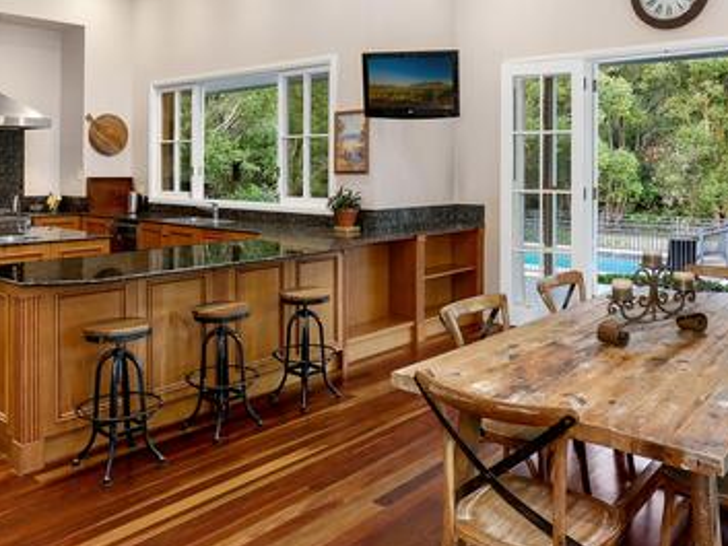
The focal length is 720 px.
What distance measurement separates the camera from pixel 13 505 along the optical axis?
2.96 m

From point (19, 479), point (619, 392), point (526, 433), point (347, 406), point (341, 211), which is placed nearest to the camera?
point (619, 392)

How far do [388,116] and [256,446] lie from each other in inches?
107

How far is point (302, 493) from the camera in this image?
305 cm

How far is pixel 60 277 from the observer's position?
10.9 feet

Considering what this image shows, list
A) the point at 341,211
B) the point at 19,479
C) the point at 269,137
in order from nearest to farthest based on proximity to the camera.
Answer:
the point at 19,479, the point at 341,211, the point at 269,137

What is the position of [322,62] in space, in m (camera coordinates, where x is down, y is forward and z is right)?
(-1.72, 5.80, -0.34)

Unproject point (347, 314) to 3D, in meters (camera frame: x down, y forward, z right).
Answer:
(0.31, 5.44, -0.12)

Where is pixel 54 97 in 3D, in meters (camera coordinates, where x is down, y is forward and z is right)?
(-1.93, 7.85, -3.40)

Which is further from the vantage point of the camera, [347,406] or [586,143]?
[586,143]

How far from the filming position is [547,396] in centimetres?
200

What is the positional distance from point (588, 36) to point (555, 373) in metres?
4.02

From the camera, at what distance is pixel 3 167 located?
7.46 m

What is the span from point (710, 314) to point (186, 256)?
2709 millimetres

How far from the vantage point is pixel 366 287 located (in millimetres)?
5654

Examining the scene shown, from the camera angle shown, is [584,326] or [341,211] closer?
[584,326]

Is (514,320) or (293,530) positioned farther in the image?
(514,320)

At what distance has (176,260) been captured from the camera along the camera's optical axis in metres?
3.90

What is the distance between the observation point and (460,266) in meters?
6.24

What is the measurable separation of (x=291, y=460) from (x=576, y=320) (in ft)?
4.81

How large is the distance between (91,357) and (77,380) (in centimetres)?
12

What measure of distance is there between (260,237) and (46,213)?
3445 mm

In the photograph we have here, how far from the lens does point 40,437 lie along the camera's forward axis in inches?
130
